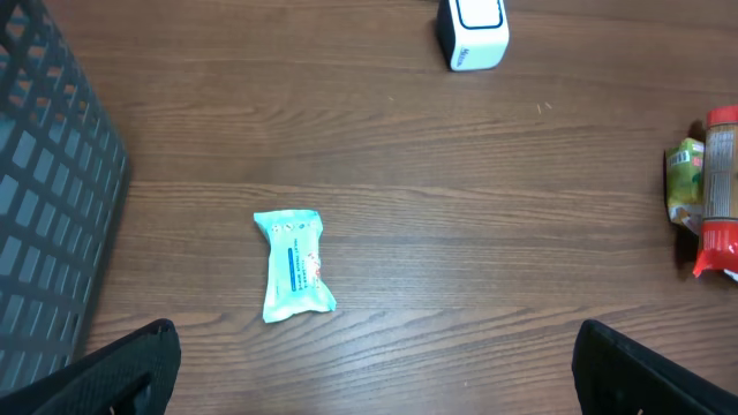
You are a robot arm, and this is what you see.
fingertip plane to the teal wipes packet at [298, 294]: 25 cm
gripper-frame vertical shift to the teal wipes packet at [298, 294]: Down 19 cm
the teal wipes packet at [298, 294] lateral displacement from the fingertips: Left 8 cm
